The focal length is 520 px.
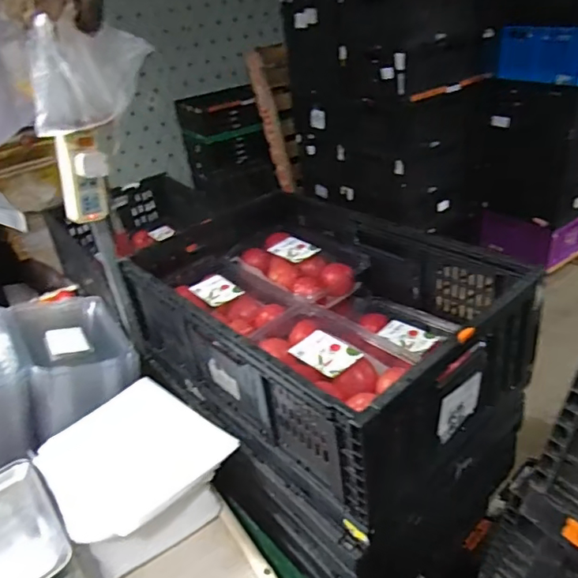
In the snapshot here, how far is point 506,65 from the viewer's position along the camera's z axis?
7.442ft

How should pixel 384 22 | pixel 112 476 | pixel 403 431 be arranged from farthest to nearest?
pixel 384 22, pixel 112 476, pixel 403 431

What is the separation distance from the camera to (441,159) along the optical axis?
95.17 inches

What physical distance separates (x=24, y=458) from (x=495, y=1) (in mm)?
2324

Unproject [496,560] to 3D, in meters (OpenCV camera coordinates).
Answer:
(0.241, 0.316, 0.603)

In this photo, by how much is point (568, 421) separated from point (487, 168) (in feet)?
7.874

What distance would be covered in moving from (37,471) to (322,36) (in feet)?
7.106

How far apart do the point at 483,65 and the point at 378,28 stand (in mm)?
502

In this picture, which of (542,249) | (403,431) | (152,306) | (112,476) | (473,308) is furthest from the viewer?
(542,249)

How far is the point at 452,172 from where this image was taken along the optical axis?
2.497 m

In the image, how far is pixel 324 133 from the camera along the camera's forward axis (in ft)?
8.675

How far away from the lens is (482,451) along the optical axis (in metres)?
0.795

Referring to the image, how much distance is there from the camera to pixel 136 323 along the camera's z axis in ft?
3.316

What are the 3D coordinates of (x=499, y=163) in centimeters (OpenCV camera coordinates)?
(102.8, -61.5, 253.2)

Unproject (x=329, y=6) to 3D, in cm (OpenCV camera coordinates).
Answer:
(17.7, -122.8, 225.4)

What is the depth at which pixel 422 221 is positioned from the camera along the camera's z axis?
2.557 meters

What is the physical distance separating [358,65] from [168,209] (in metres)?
1.181

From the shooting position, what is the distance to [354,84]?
2.346 m

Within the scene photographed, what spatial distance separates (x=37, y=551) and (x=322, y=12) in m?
2.312

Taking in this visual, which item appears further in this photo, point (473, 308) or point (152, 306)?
point (152, 306)

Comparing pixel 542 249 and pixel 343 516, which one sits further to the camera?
pixel 542 249

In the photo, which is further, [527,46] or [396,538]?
[527,46]

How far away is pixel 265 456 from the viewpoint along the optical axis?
773mm
